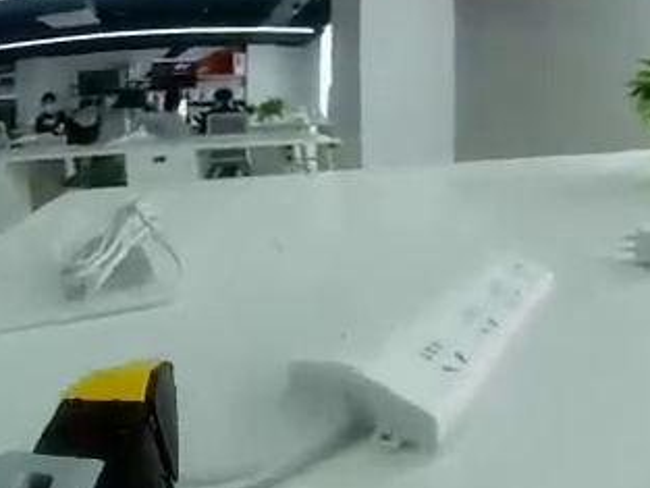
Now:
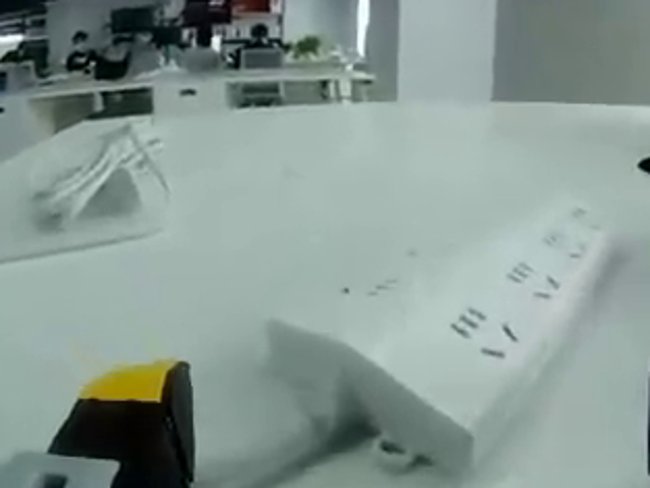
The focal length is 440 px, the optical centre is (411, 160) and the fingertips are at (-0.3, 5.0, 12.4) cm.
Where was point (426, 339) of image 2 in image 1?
[403, 362]
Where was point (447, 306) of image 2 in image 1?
[415, 340]
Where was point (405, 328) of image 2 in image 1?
[384, 357]
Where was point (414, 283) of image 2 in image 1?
[396, 325]
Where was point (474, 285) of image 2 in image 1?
[436, 325]
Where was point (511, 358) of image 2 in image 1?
[466, 372]
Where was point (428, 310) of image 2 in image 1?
[401, 344]
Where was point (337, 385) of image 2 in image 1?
[342, 398]
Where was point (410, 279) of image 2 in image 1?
[393, 322]
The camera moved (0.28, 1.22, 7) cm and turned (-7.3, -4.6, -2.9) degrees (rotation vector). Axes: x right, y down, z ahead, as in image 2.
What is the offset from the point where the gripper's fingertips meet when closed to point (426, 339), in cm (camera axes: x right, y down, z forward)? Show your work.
Match in image 1: (403, 362)
Lens distortion: too large to triangulate
Depth by eye ≈ 13.8 cm
Right of the camera ≈ 0.5 cm
Down from the camera ≈ 5.9 cm
From the fingertips = (right, down, depth) − fingertips = (0.5, 5.9, 13.8) − (-0.3, 5.0, 12.4) = (0.8, 0.9, 1.4) cm
Between the fingers? maybe
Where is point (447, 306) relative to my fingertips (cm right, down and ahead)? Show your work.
Match in image 1: (415, 340)
Lens distortion: too large to triangulate
Depth by eye ≈ 15.8 cm
Right of the camera ≈ 1.4 cm
Down from the camera ≈ 5.4 cm
From the fingertips = (right, down, depth) − fingertips = (1.4, 5.4, 15.8) − (-0.3, 5.0, 12.4) = (1.7, 0.4, 3.4) cm
Between the fingers? no
